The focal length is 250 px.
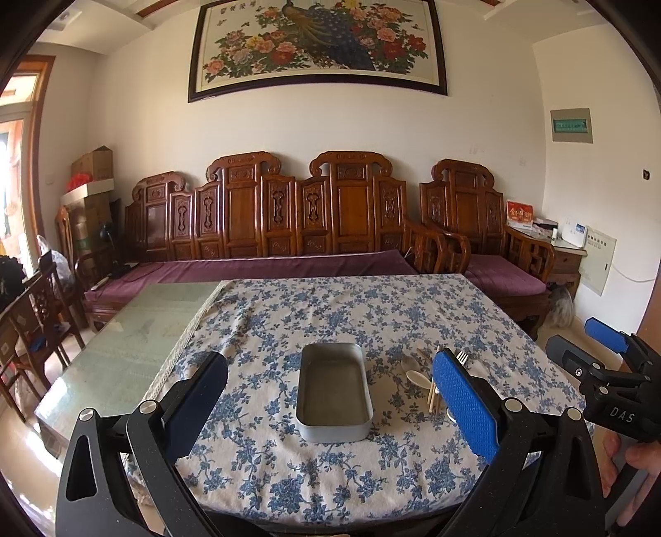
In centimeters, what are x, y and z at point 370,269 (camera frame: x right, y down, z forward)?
(21.2, -6.1, 131.7)

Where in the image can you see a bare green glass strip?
[136,329]

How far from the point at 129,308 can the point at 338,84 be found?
170.2 centimetres

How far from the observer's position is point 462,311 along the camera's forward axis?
0.718 m

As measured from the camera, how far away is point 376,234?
156.7 centimetres

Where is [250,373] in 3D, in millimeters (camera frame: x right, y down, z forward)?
(-174, 201, 509)

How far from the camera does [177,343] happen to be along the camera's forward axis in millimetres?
584

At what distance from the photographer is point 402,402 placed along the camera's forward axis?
0.433 meters

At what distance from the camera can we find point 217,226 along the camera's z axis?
1.540 metres

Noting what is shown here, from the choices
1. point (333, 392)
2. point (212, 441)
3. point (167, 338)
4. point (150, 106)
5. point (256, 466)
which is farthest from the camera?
point (150, 106)

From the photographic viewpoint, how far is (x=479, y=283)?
109.3 cm

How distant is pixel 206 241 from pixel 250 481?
156.4cm

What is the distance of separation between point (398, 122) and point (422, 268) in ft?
3.245

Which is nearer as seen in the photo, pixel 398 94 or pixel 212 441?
pixel 212 441

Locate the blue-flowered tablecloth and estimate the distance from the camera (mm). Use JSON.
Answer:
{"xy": [330, 314], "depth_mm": 732}

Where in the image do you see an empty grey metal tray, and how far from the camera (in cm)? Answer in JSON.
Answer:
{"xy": [333, 393], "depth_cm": 46.2}

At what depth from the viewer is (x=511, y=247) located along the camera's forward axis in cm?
146.6

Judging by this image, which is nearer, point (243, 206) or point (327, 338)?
point (327, 338)

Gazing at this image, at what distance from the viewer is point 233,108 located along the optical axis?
1.325m

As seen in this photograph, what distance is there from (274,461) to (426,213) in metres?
1.603
